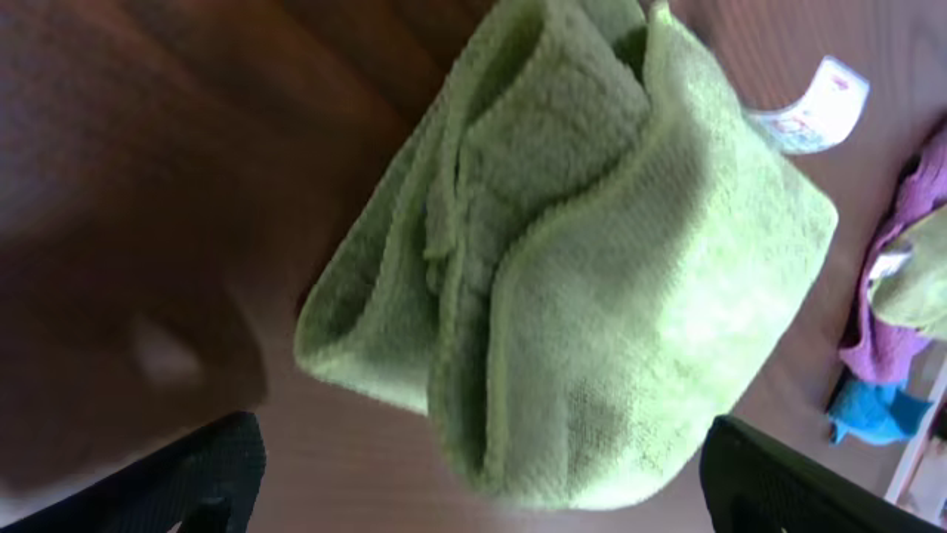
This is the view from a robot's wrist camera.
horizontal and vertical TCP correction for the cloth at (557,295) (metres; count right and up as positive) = [0.018, 0.020]
